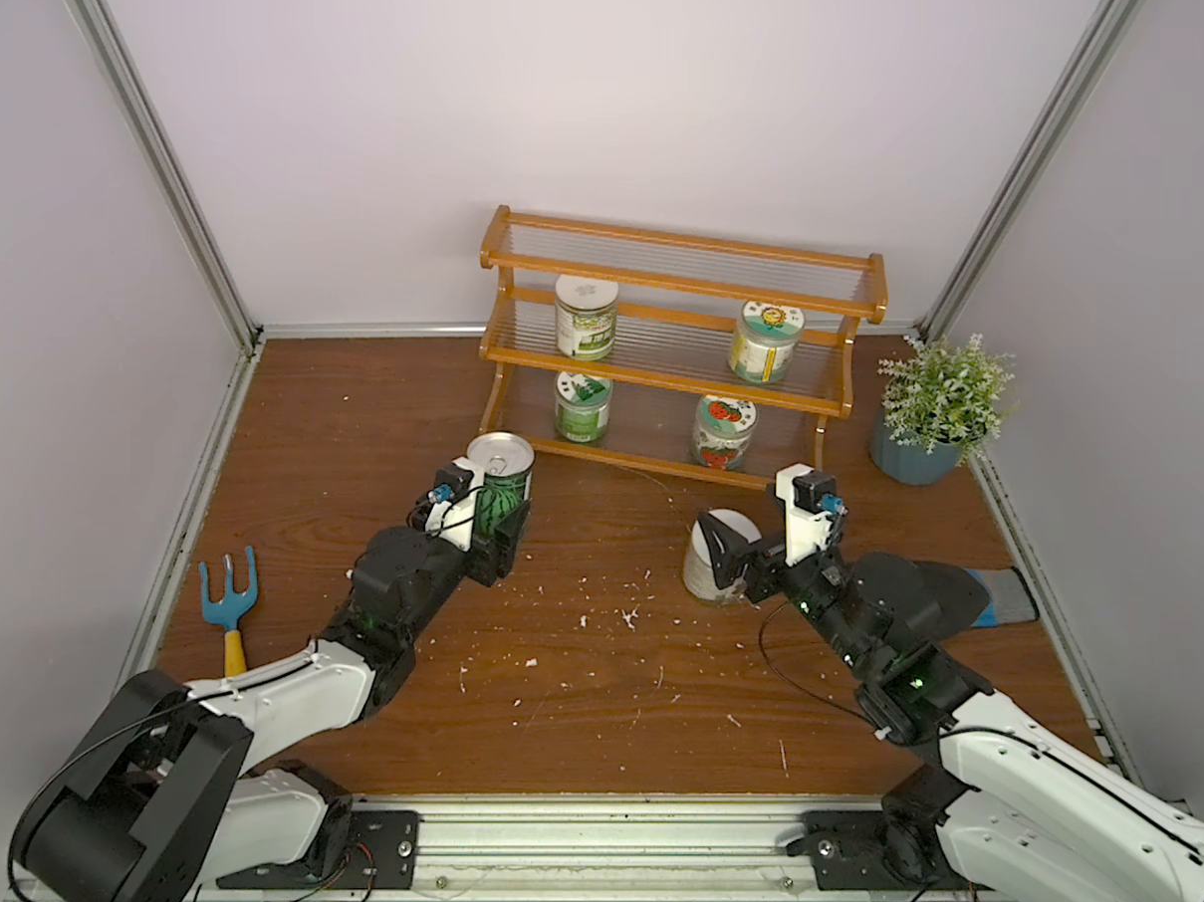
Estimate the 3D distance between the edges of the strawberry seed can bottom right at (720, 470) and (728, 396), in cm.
10.6
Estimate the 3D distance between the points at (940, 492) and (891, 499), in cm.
7.5
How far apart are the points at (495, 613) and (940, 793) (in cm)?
50.1
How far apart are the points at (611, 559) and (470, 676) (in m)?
0.235
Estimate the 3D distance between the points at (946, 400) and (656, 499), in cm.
39.4
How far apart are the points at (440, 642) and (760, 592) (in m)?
0.403
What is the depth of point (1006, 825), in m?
0.601
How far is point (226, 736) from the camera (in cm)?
45.2
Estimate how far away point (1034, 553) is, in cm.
101.7
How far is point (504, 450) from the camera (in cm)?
82.3
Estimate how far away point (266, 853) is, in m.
0.592
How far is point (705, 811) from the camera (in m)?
0.777
